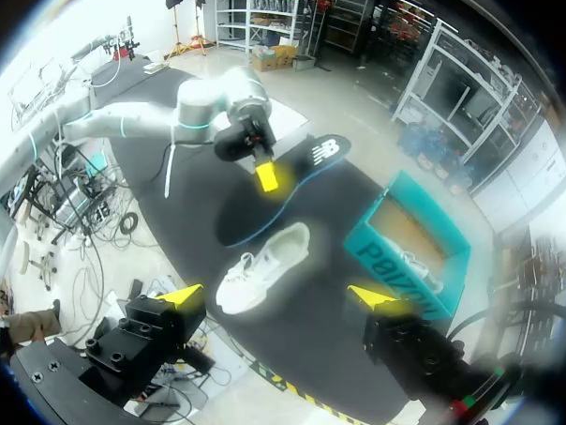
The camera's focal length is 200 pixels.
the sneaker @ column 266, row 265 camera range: 39.1 centimeters
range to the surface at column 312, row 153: 30.0 centimeters
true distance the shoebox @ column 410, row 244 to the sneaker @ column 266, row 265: 52.7 centimeters
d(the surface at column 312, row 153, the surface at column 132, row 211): 166.7 centimeters
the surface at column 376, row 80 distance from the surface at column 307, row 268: 429.0 centimeters
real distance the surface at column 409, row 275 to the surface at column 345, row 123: 218.3 centimeters
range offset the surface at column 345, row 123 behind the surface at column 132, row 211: 82.9 centimeters
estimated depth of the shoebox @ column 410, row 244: 59.1 centimeters
